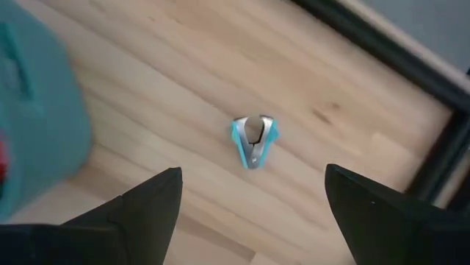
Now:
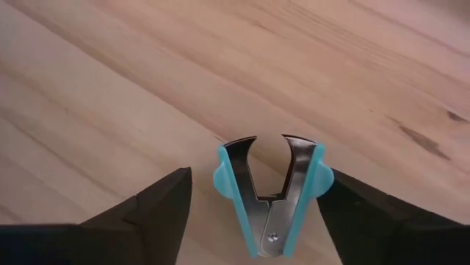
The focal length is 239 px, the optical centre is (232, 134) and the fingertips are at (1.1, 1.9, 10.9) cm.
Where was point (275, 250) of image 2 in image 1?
[254, 166]
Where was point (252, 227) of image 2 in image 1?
[247, 155]
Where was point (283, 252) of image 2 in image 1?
[257, 167]
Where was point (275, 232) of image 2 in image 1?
[255, 157]
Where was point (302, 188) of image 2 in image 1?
[266, 138]
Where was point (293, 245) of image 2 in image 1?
[263, 162]
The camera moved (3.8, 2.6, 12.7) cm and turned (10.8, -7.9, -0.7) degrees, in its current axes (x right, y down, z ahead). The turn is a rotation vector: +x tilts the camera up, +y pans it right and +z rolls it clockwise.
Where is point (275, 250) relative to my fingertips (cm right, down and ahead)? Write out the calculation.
Match in image 1: (254, 166)
Lens distortion: small, but the shift is too small to rely on once the turn is undone
Depth by eye: about 10.3 cm
Right of the camera = (x - centre x) * depth / focal length = (275 - 232) * 10.3 / 239 = 1.9 cm
Down from the camera = (y - centre y) * depth / focal length = (250 - 134) * 10.3 / 239 = 5.0 cm
From the fingertips = (right, down, depth) - fingertips = (1.9, 5.0, 10.3) - (1.1, 1.9, 10.9) = (0.8, 3.1, -0.6) cm
Between the fingers? no
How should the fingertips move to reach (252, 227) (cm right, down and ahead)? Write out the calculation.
Match in image 1: (247, 155)
Lens distortion: small
Corrected for the turn = (247, 155) rotated by (-10.8, 7.9, 0.7) degrees = (281, 203)
Disparity in x = 281 - 252 = 29 px
Pixels from centre = 281 - 232 = 49 px
Depth = (focal length * move right - pixels from centre * move ahead) / disparity = (239 * 3.8 - 49 * 12.7) / 29 = (908.2 - 622.3) / 29 = 285.9 / 29 = 9.9 cm
Right of the camera = (x - centre x) * depth / focal length = (252 - 232) * 9.9 / 239 = 0.8 cm
Down from the camera = (y - centre y) * depth / focal length = (227 - 134) * 9.9 / 239 = 3.9 cm
From the fingertips = (right, down, depth) - fingertips = (0.8, 3.9, 9.9) - (1.1, 1.9, 10.9) = (-0.3, 2.0, -1.0) cm
Between the fingers? maybe
